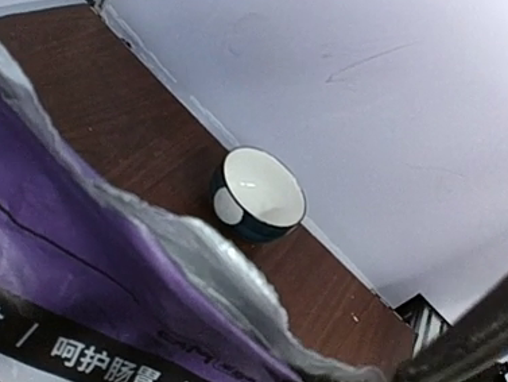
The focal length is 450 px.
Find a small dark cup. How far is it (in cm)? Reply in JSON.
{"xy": [256, 196], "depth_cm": 51.5}
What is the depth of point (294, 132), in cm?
64.0
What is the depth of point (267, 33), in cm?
60.0
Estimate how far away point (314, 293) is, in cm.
54.0
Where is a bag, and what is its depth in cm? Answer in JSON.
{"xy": [61, 327], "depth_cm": 10.4}
